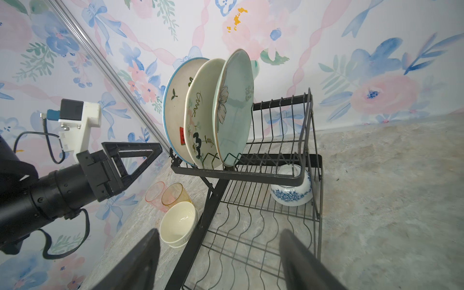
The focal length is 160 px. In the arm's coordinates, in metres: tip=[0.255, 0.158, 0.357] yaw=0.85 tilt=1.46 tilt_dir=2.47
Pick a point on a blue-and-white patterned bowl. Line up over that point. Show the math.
Blue-and-white patterned bowl: at (289, 195)
Spot straight below the gripper: below the picture
Offset right in the picture ≈ 0.064 m
Offset up in the picture ≈ 0.216 m
Picture right, in the arm's axes = (cos(yaw), sin(yaw)) = (cos(0.85), sin(0.85)) = (0.660, 0.751)
Picture up, in the arm's axes = (-sin(yaw), cos(yaw)) = (-0.751, 0.660)
Move = offset right × picture right + offset up × picture up = 0.064 × (0.660, 0.751) + 0.216 × (-0.751, 0.660) = (-0.120, 0.191) m
Target = tip + move = (0.255, 0.158) + (-0.120, 0.191) = (0.135, 0.349) m
Length of the move = √((-0.120)² + 0.191²) = 0.226 m
Already lined up (within 0.02 m)? 0.226 ≥ 0.02, so no
